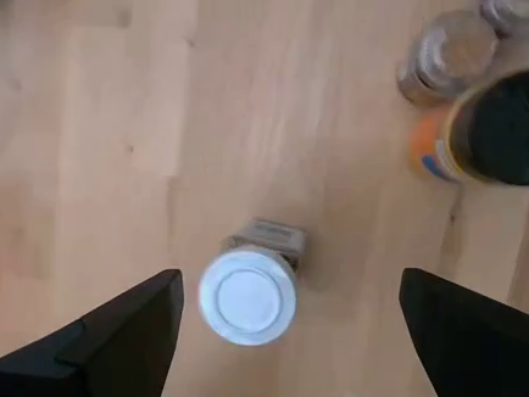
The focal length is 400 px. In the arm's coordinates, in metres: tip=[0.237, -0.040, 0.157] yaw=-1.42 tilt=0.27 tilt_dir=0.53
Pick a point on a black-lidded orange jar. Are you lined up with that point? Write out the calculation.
Black-lidded orange jar: pixel (523, 122)
Where the gripper would land: (292, 233)
Offset right in the picture ≈ 0.087 m
Offset up in the picture ≈ 0.052 m
Picture right, in the arm's axes = (cos(yaw), sin(yaw)) = (cos(-1.42), sin(-1.42)) = (0.150, -0.989)
Picture up, in the arm's axes = (-sin(yaw), cos(yaw)) = (0.989, 0.150)
Move = offset right × picture right + offset up × picture up = 0.087 × (0.150, -0.989) + 0.052 × (0.989, 0.150) = (0.064, -0.078) m
Goal = tip + move = (0.237, -0.040) + (0.064, -0.078) = (0.301, -0.118) m
Distance to move = √(0.064² + (-0.078)²) = 0.101 m
Lined up (within 0.02 m)? 0.101 ≥ 0.02, so no
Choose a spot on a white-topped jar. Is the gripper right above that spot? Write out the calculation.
White-topped jar: pixel (246, 296)
Where the gripper would land: (292, 233)
Offset right in the picture ≈ -0.019 m
Offset up in the picture ≈ -0.020 m
Picture right, in the arm's axes = (cos(yaw), sin(yaw)) = (cos(-1.42), sin(-1.42)) = (0.150, -0.989)
Picture up, in the arm's axes = (-sin(yaw), cos(yaw)) = (0.989, 0.150)
Move = offset right × picture right + offset up × picture up = -0.019 × (0.150, -0.989) + (-0.020) × (0.989, 0.150) = (-0.023, 0.016) m
Goal = tip + move = (0.237, -0.040) + (-0.023, 0.016) = (0.214, -0.024) m
Distance to move = √((-0.023)² + 0.016²) = 0.028 m
Lined up (within 0.02 m)? 0.028 ≥ 0.02, so no
